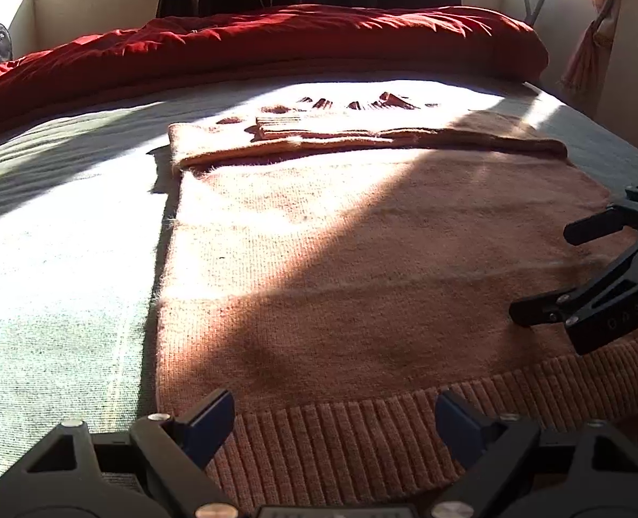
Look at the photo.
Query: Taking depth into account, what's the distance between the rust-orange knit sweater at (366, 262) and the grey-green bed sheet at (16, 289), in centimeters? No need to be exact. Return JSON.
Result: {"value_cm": 27}
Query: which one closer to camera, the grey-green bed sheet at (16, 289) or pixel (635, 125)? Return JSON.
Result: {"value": "grey-green bed sheet at (16, 289)"}
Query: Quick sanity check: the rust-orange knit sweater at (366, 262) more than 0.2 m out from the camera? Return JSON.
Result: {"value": true}
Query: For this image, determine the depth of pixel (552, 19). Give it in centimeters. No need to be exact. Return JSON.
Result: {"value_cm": 183}
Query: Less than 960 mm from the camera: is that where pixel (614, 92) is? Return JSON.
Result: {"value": false}
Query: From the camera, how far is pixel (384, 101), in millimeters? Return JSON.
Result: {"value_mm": 585}
